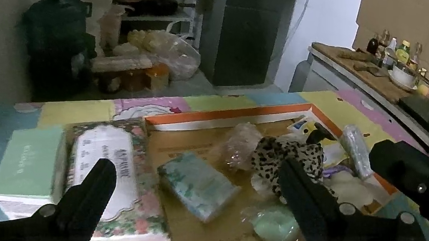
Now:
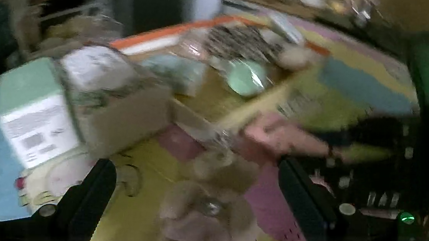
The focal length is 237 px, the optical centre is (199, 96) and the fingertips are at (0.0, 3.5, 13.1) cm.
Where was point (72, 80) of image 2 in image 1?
[71, 179]
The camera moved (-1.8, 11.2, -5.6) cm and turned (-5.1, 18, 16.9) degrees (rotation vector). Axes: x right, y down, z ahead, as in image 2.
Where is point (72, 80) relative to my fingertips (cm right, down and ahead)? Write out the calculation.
Same point in image 1: (71, 179)
Lens distortion: too large to triangulate
Depth by eye ≈ 20.2 cm
Right of the camera ≈ -12.1 cm
Down from the camera ≈ -1.6 cm
From the fingertips = (right, down, depth) − fingertips = (-12.1, -1.6, 20.2) − (0.0, 3.5, 13.1) = (-12.1, -5.1, 7.1) cm
Between the fingers? no
